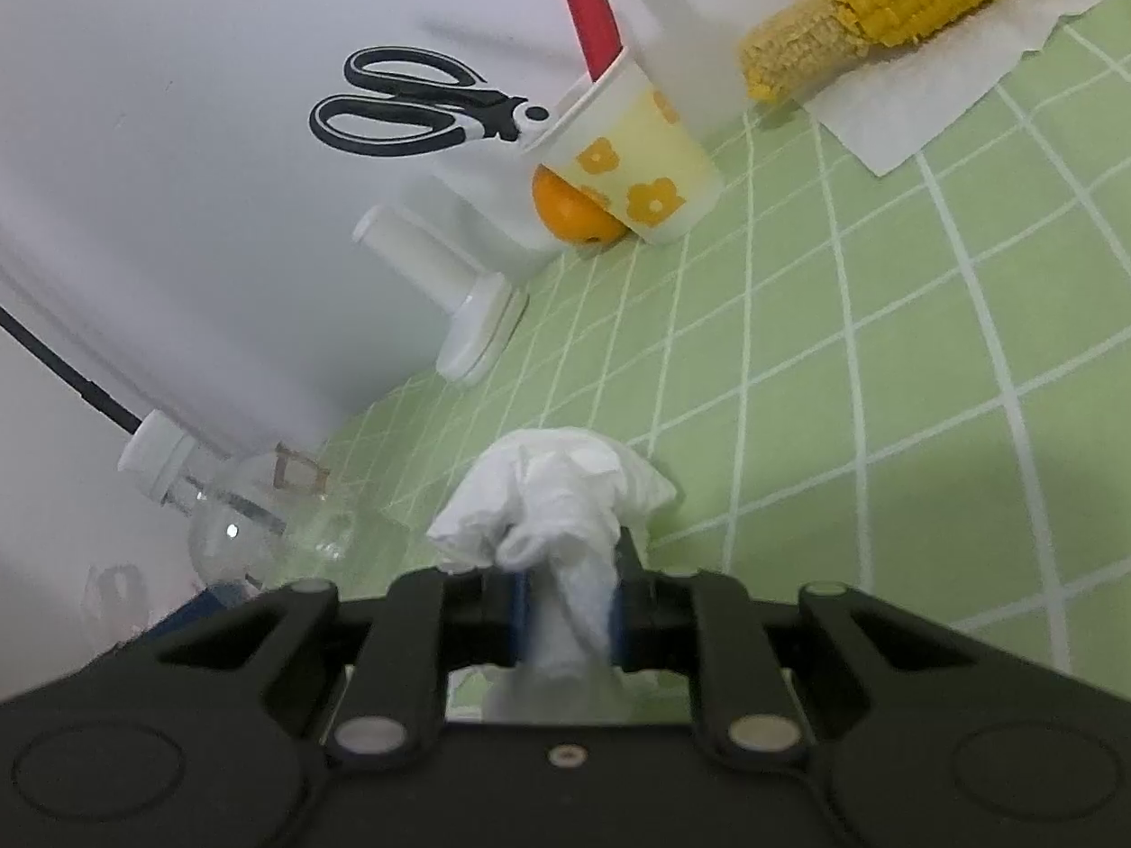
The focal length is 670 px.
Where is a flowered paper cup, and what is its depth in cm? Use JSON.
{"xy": [615, 142], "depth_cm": 27.6}
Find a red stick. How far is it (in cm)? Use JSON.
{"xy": [591, 13], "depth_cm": 27.5}
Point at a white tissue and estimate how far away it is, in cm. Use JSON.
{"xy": [886, 110], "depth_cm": 22.3}
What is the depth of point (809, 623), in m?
0.080
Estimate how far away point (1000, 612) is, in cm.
9.2
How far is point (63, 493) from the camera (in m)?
0.681
